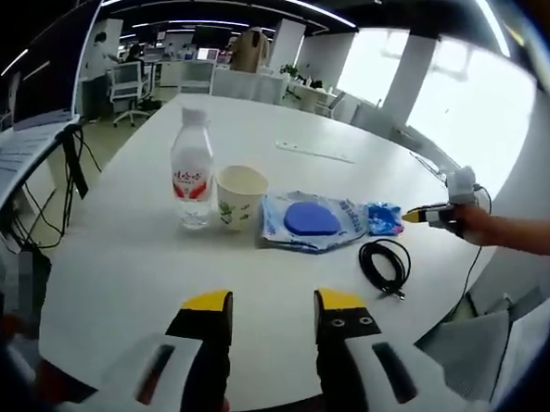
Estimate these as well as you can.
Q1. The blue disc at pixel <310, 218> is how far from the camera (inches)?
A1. It's about 13.7 inches away.

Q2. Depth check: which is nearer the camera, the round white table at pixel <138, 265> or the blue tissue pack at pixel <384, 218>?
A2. That would be the round white table.

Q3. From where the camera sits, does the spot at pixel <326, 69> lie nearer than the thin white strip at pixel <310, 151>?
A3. nope

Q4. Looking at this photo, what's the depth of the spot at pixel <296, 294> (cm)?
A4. I'd say 24.4 centimetres.

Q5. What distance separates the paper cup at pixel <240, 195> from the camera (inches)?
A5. The camera is 9.7 inches from the paper cup at pixel <240, 195>.

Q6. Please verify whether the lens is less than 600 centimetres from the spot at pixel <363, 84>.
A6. yep

